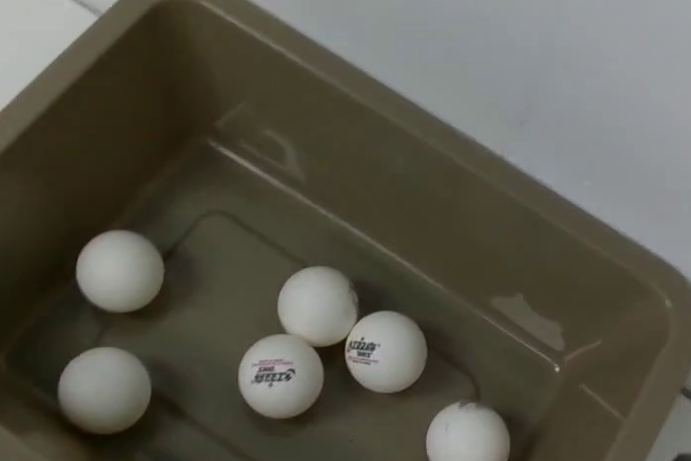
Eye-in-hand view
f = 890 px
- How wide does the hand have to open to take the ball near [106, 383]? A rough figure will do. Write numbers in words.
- Thirty-eight millimetres
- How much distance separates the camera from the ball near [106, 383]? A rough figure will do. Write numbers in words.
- Three hundred eighty-one millimetres
